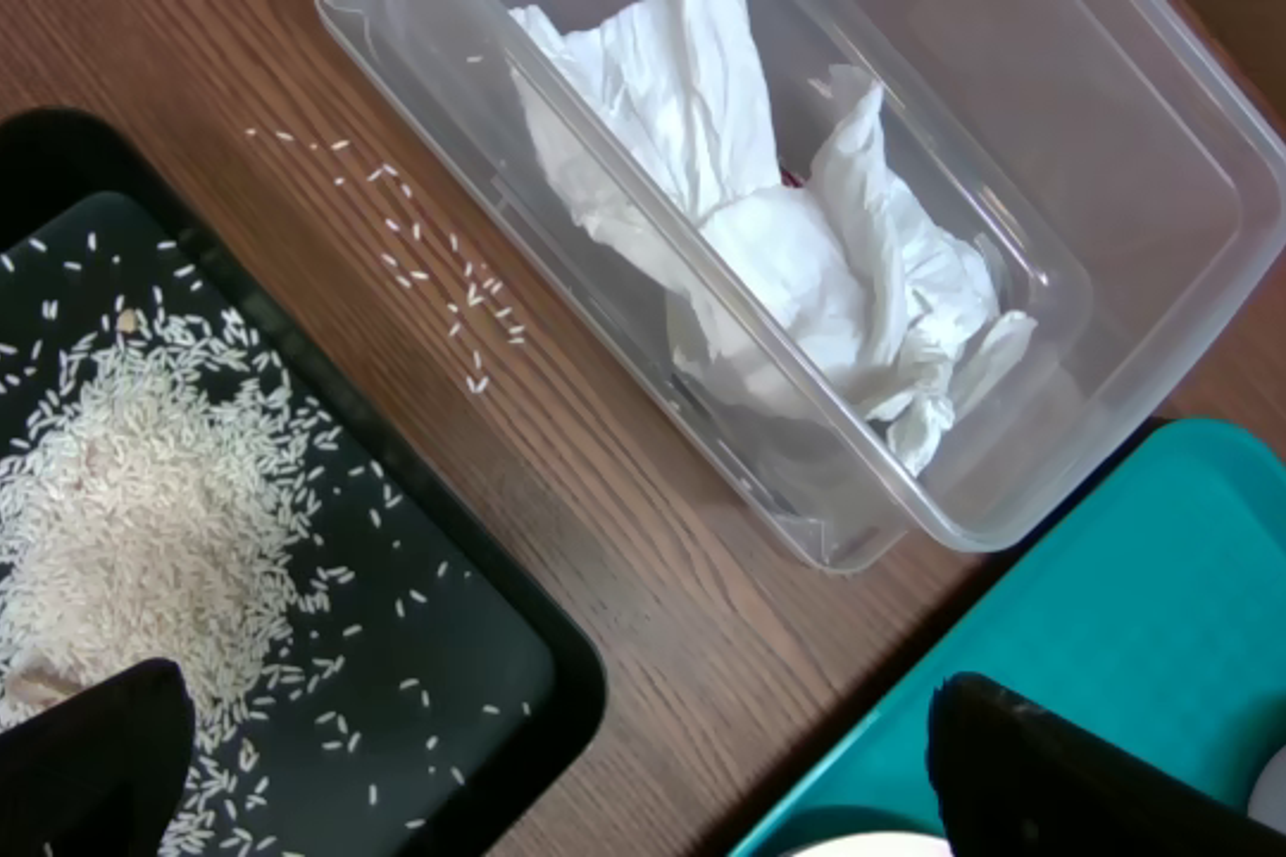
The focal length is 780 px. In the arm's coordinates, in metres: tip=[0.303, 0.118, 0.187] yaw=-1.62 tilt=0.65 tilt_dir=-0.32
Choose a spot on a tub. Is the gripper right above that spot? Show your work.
Tub: at (1096, 334)
Going straight down, the gripper lands at: (456, 610)
Offset right in the image ≈ 0.268 m
Offset up in the image ≈ 0.116 m
Image right, in the arm's axes = (cos(yaw), sin(yaw)) = (cos(-1.62), sin(-1.62)) = (-0.049, -0.999)
Image up, in the arm's axes = (-sin(yaw), cos(yaw)) = (0.999, -0.049)
Move = offset right × image right + offset up × image up = 0.268 × (-0.049, -0.999) + 0.116 × (0.999, -0.049) = (0.103, -0.273) m
Goal = tip + move = (0.303, 0.118) + (0.103, -0.273) = (0.406, -0.155) m
Length of the move = √(0.103² + (-0.273)²) = 0.292 m
Lined up (within 0.02 m)? 0.292 ≥ 0.02, so no
